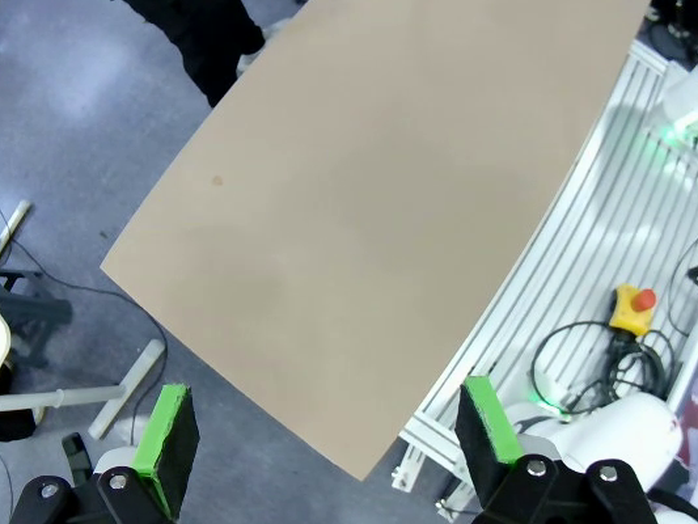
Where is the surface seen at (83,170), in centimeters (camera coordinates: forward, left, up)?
(186.4, 117.8, 40.7)

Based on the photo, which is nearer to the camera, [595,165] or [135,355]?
[595,165]

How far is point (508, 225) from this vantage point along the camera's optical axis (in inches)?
29.11

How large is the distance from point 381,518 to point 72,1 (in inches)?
117.53

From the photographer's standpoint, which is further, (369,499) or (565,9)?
(369,499)

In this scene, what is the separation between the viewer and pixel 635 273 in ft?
2.750

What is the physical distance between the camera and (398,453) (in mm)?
1555

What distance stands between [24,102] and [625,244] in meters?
2.655

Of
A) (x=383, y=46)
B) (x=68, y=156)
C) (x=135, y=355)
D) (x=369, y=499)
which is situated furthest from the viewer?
(x=68, y=156)

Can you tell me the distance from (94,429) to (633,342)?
1.830 metres

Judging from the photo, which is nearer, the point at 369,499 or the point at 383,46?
the point at 383,46

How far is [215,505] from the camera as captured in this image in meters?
1.563

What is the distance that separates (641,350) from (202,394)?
1437 mm

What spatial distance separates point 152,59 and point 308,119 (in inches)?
61.15

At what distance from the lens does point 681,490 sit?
2.237 feet

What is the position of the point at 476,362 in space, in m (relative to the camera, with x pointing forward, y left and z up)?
(0.843, -0.234, -0.183)

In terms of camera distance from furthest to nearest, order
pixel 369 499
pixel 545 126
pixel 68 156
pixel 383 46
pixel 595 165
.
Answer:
pixel 68 156 > pixel 369 499 > pixel 595 165 > pixel 383 46 > pixel 545 126

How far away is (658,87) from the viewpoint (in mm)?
901

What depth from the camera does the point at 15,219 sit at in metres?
1.809

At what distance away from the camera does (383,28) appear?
83.7 cm

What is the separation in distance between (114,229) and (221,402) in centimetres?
83.2

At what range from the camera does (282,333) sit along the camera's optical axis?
74.5cm

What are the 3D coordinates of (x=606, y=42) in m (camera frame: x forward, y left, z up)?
(0.789, -0.523, 0.438)
